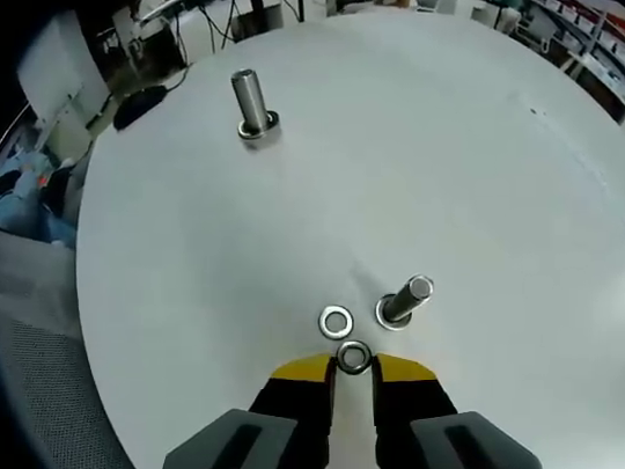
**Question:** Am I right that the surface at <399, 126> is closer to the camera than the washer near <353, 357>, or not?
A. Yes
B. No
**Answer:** B

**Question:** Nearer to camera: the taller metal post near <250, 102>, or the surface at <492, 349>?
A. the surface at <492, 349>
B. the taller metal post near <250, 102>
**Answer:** A

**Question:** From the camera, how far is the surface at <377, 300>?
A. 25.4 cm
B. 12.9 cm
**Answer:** B

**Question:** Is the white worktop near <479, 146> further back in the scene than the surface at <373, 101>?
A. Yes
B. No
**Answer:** B

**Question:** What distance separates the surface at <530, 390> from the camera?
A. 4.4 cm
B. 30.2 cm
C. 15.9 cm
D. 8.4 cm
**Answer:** D

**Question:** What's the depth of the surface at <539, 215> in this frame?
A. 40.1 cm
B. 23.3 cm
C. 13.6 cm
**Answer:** C

